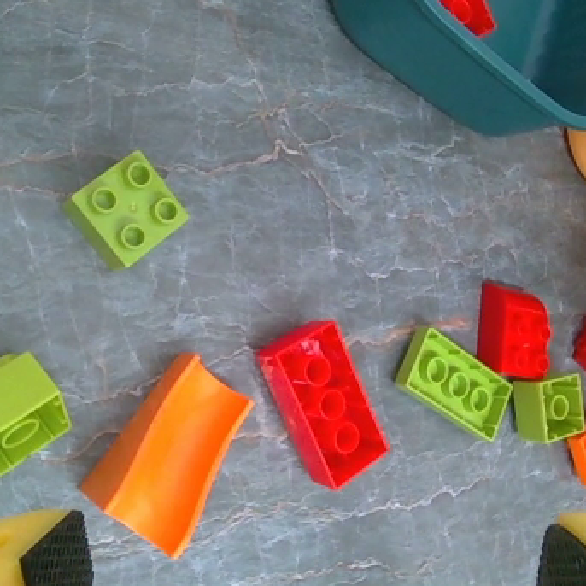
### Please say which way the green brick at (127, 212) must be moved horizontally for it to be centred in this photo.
right

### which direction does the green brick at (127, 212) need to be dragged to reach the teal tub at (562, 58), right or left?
right

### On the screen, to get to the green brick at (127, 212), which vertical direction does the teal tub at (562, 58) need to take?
down

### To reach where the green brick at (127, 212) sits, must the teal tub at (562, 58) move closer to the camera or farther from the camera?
closer

